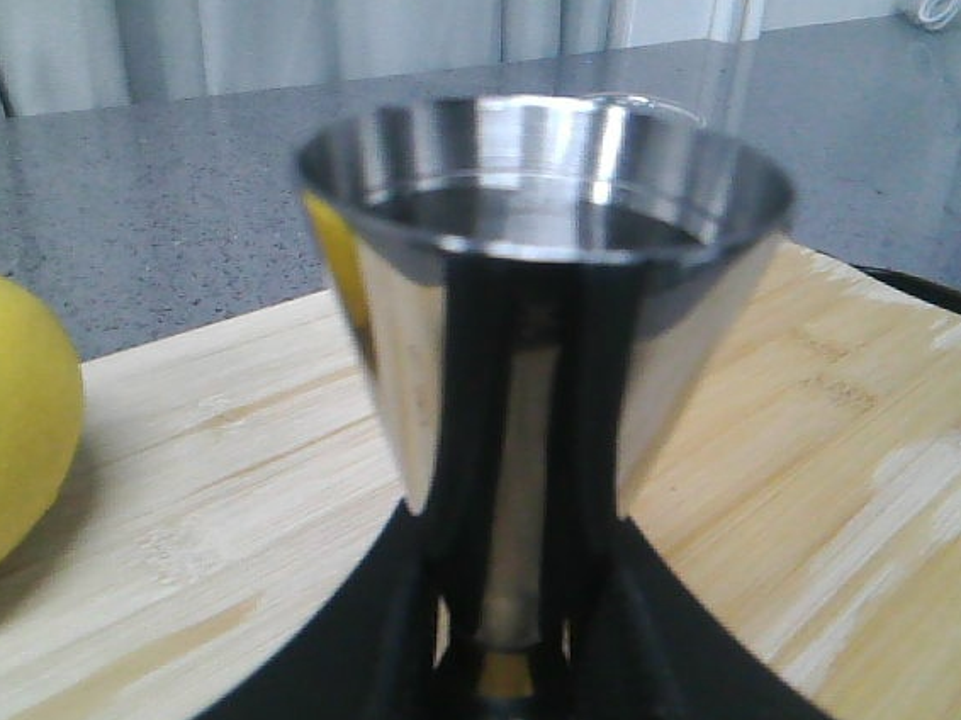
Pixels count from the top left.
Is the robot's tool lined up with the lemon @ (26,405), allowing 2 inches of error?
No
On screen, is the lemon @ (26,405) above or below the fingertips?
In the image, the lemon @ (26,405) is above the fingertips.
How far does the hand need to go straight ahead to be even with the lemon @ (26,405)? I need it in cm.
Roughly 4.7 centimeters ahead of the tips.
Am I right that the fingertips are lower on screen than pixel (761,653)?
No.
